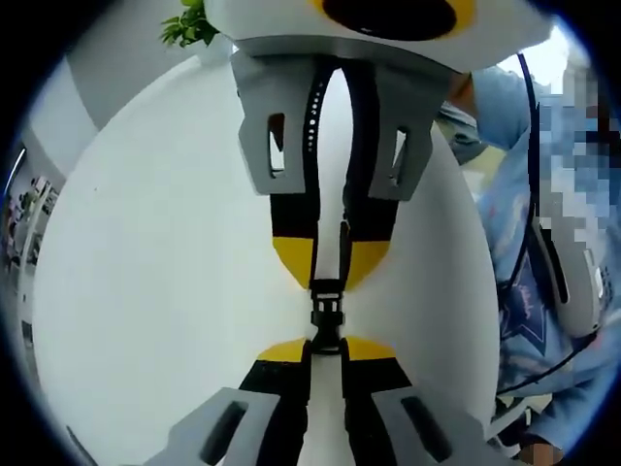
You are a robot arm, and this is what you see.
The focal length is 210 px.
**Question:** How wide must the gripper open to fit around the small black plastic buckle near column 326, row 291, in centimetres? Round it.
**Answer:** 2 cm

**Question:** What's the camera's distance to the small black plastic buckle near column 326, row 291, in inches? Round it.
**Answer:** 5 in

